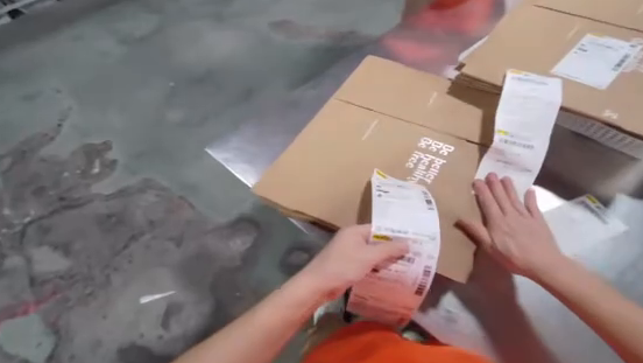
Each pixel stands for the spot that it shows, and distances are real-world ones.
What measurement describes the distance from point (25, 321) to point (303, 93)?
4.929ft

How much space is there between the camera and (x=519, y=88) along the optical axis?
1.610 feet

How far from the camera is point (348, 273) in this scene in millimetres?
389

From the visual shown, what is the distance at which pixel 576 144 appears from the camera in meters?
0.651

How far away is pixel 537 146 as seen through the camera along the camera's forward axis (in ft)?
1.623

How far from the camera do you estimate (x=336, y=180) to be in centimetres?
54.0

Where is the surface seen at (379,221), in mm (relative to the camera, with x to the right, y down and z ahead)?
(65, 54, 432)

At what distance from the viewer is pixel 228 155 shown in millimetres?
1646

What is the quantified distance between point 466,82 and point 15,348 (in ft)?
5.827

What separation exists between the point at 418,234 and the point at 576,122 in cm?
39.7

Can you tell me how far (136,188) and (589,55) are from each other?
1711mm

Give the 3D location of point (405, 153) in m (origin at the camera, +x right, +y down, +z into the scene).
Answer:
(0.123, -0.057, 0.544)

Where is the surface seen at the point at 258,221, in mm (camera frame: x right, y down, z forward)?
(-240, 184, 1501)

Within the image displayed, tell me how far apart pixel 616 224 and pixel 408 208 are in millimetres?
371

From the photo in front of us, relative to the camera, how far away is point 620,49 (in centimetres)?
48.5

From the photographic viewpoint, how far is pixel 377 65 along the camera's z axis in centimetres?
59.4

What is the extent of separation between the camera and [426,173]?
0.530 m
